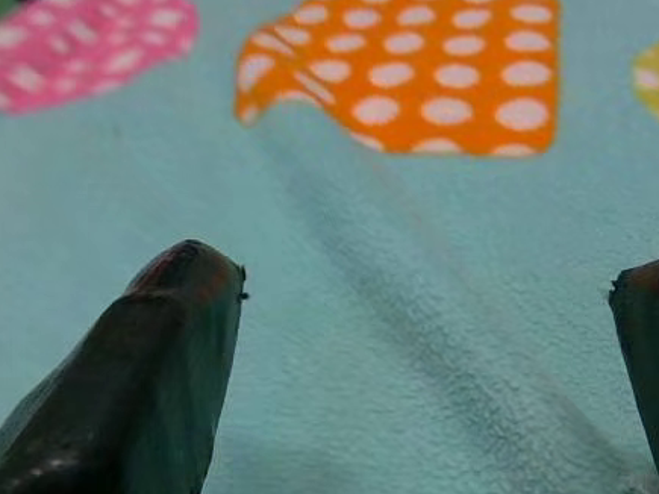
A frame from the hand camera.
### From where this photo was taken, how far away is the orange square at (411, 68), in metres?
0.260 metres

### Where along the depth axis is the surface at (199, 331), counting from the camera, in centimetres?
7.9 centimetres

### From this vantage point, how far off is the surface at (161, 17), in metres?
0.334 metres

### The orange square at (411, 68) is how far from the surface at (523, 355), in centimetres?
15.6 centimetres

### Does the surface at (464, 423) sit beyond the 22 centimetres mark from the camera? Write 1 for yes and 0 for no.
0

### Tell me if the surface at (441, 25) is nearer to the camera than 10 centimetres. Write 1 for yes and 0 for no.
0

